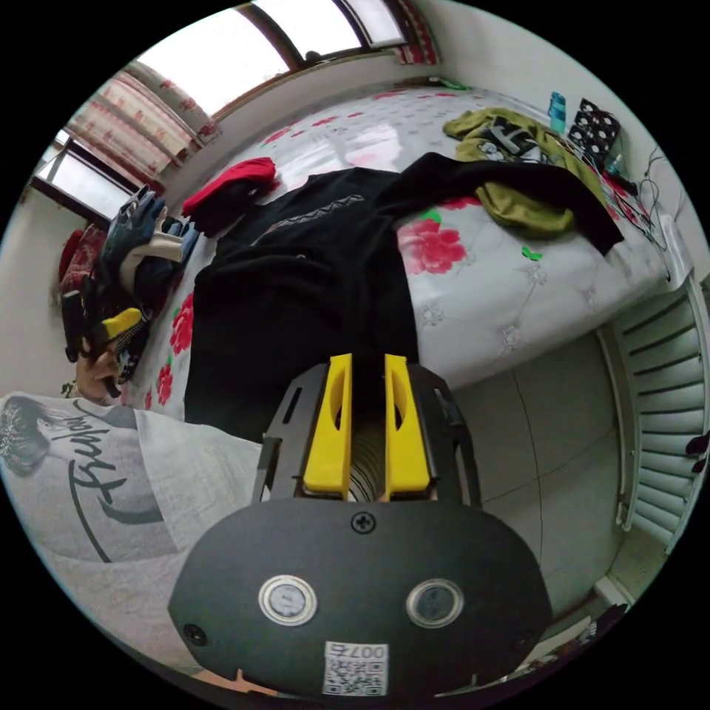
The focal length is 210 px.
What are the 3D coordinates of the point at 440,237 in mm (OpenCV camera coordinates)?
(164, -237, 337)

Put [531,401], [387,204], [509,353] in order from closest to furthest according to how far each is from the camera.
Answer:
1. [509,353]
2. [387,204]
3. [531,401]

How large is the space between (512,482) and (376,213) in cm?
139.1

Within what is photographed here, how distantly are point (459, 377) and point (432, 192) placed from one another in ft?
1.299

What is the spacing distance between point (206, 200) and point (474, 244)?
2.786ft

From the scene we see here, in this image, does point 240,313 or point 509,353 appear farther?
point 240,313

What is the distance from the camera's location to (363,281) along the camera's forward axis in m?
0.337

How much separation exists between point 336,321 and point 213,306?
1.220ft

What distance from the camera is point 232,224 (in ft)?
1.995

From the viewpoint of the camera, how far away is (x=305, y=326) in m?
0.363

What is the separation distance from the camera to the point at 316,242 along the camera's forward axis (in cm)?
39.9

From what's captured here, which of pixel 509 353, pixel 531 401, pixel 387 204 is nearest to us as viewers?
pixel 509 353

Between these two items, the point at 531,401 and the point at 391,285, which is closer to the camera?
the point at 391,285

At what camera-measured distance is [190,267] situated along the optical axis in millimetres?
658

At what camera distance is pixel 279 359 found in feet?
1.187

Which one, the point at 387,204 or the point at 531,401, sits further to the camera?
the point at 531,401

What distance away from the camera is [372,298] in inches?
13.03

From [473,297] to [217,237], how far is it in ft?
2.945

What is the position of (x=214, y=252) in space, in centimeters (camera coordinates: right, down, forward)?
(-52.3, -40.4, 60.3)

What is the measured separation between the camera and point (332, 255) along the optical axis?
37.4cm

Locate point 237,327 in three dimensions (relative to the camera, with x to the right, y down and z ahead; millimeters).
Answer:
(-264, -77, 418)

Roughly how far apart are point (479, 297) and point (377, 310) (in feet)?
0.553

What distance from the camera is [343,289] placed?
0.349m
